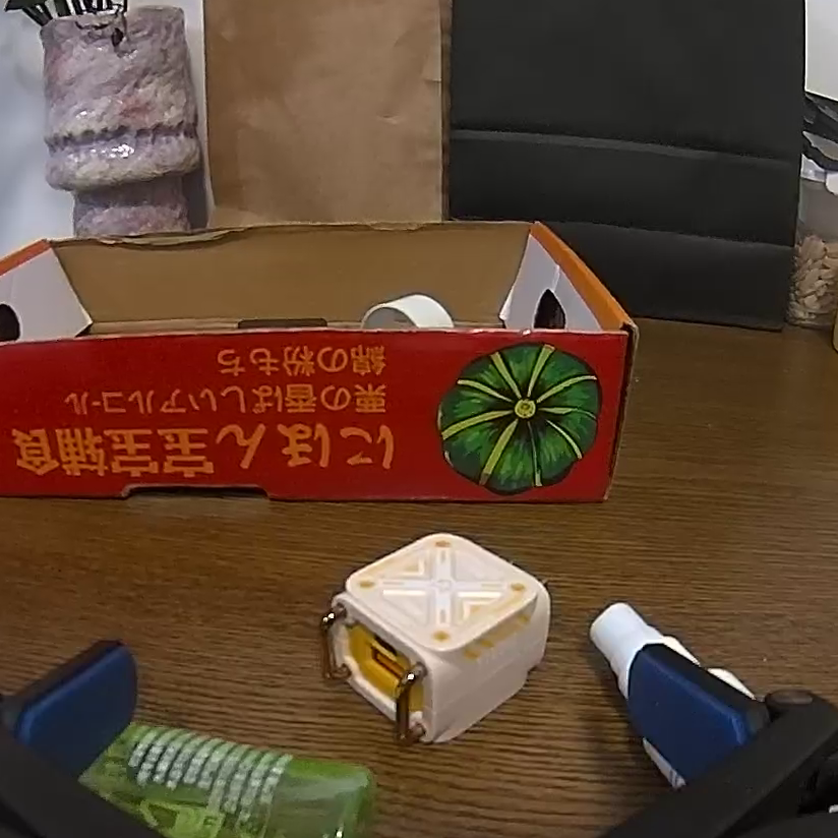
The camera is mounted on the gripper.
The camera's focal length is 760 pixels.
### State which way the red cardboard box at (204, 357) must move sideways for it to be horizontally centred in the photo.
Right

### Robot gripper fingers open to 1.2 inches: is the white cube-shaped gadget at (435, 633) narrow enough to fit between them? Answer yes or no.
No

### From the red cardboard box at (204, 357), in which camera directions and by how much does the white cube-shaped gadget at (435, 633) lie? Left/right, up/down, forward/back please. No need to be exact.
3 inches right, 3 inches down, 3 inches back

